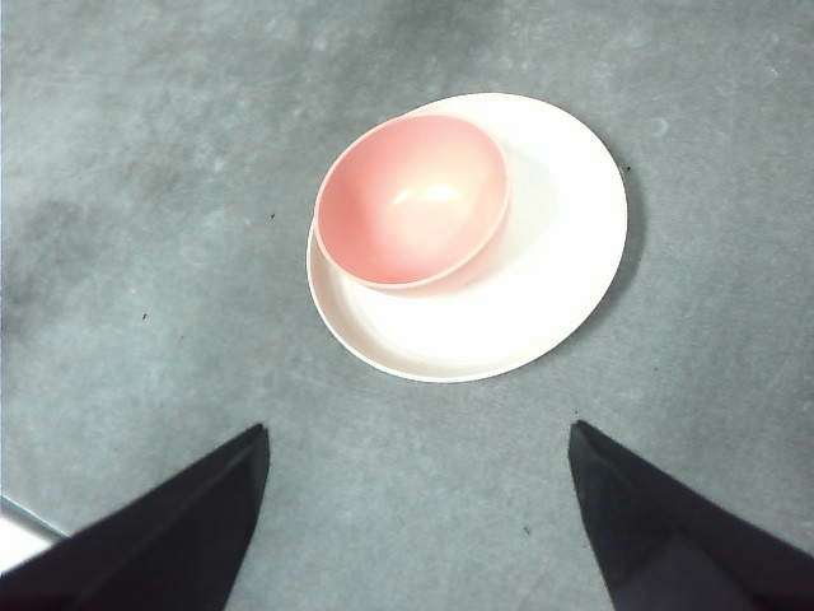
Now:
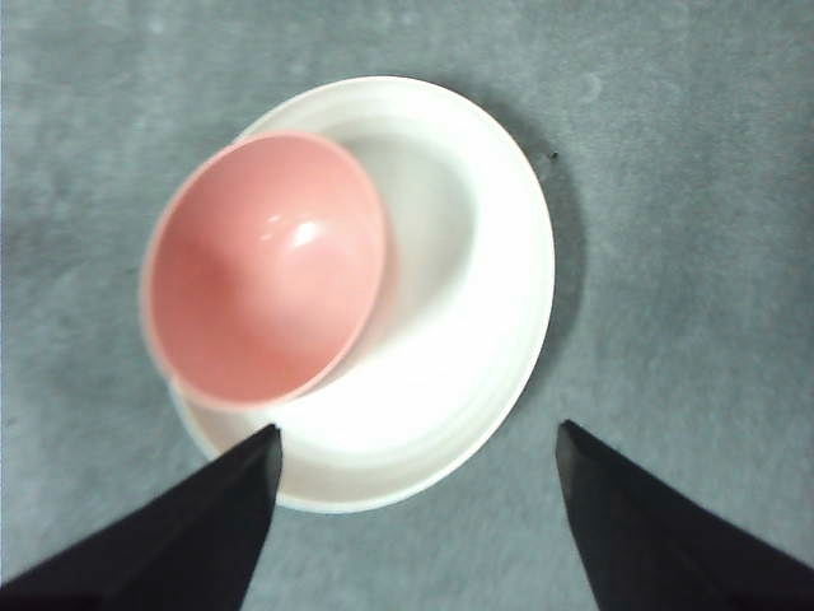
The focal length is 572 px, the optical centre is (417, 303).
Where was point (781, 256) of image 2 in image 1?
[788, 251]
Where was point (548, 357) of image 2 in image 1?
[608, 305]
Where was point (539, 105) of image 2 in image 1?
[620, 134]
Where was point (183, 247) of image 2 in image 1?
[343, 187]
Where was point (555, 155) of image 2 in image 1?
[628, 168]
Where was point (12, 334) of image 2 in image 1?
[156, 251]
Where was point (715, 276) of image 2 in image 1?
[739, 260]
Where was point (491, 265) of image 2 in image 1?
[573, 233]
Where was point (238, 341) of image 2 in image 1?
[367, 265]
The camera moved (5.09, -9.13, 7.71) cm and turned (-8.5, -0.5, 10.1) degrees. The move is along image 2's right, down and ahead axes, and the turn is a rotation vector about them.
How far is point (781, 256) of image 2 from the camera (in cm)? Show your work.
Match in image 1: (788, 251)
Lens distortion: small
Corrected for the turn = (788, 251) rotated by (8.5, 0.5, -10.1) degrees = (785, 95)
Disparity in y = 95 - 256 = -161 px
Pixels from centre = 95 - 303 = -208 px
Depth = (focal length × move down - pixels from centre × move ahead) / disparity = (572 × (-9.13) - (-208) × 7.71) / (-161) = (-5222.36 - (-1603.68)) / (-161) = -3618.68 / (-161) = 22.5 cm
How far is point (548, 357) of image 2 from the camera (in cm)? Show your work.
Match in image 1: (608, 305)
Lens distortion: small
Corrected for the turn = (608, 305) rotated by (8.5, 0.5, -10.1) degrees = (606, 185)
Disparity in y = 185 - 357 = -172 px
Pixels from centre = 185 - 303 = -118 px
Depth = (focal length × move down - pixels from centre × move ahead) / disparity = (572 × (-9.13) - (-118) × 7.71) / (-172) = (-5222.36 - (-909.78)) / (-172) = -4312.58 / (-172) = 25.1 cm
